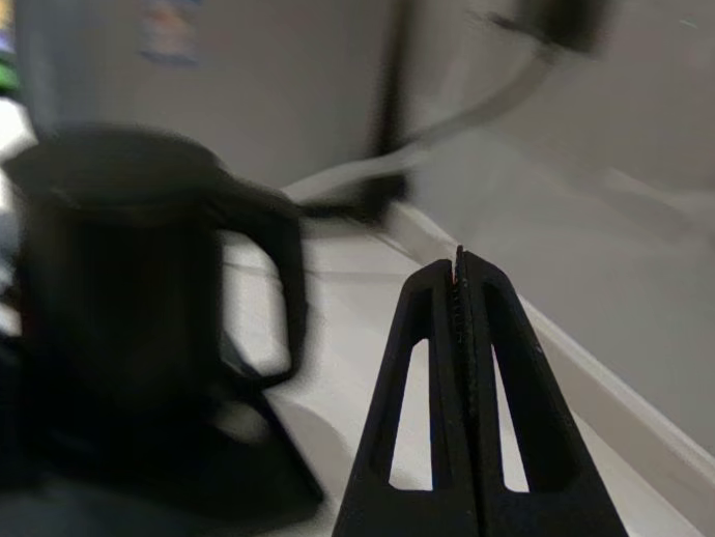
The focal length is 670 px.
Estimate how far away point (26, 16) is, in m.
0.607
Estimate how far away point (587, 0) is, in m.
0.527
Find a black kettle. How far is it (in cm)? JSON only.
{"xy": [129, 200], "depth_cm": 32.7}
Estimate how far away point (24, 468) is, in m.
0.387
